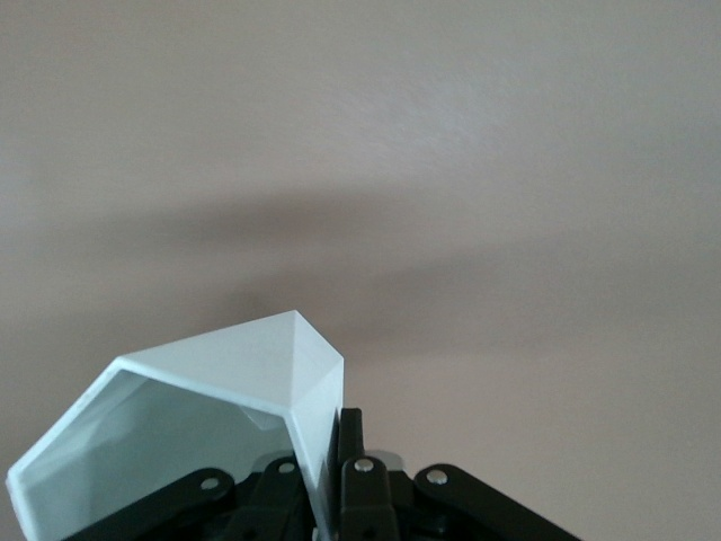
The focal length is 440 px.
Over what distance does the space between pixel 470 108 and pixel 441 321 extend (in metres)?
0.14

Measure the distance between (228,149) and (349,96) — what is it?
8.1 centimetres

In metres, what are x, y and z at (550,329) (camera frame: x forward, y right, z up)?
(0.296, 0.128, -0.039)

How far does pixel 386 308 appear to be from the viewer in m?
0.29

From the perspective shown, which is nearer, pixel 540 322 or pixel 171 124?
pixel 171 124

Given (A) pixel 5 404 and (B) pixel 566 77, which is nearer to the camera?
(B) pixel 566 77

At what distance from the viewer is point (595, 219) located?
0.28 m

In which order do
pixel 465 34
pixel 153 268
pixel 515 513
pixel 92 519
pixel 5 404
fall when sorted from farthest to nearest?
pixel 5 404 > pixel 153 268 > pixel 465 34 > pixel 92 519 > pixel 515 513

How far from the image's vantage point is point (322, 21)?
249 millimetres

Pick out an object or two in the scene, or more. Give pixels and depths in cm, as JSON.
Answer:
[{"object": "cup", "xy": [193, 428], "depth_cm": 19.6}]

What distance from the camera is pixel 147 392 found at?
174 mm

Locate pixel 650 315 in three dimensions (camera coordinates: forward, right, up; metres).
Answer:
(0.294, 0.195, -0.029)

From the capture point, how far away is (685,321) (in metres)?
0.29

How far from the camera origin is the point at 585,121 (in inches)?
10.38

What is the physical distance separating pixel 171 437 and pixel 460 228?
19.9 centimetres

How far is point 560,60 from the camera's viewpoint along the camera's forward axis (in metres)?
0.26

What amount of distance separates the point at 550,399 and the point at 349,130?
0.757 feet

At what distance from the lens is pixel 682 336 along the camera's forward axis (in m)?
0.30
